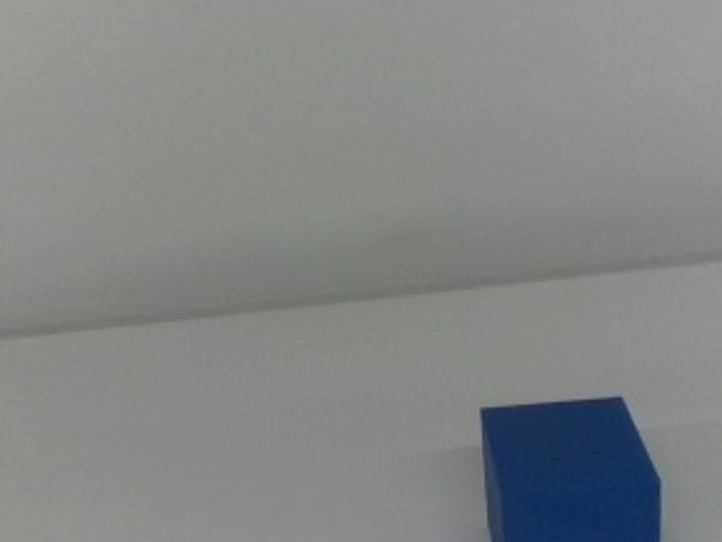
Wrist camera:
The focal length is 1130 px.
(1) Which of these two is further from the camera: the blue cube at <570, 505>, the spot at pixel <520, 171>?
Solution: spot at pixel <520, 171>
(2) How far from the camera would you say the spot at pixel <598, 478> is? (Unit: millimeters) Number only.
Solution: 358
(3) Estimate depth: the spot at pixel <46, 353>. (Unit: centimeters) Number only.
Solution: 58.1
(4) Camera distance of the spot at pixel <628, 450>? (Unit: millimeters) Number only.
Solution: 369
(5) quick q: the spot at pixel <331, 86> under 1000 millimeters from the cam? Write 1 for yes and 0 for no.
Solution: 1
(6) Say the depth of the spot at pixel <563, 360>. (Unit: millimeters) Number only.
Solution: 524
